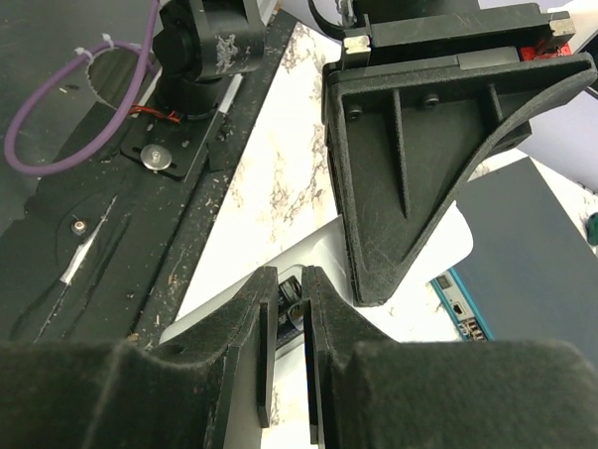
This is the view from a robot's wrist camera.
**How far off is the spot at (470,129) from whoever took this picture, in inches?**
5.9

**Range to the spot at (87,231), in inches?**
13.7

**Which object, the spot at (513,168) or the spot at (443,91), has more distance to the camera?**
spot at (513,168)

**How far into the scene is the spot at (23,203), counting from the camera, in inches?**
13.2

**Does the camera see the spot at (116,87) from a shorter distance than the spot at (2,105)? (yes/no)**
no

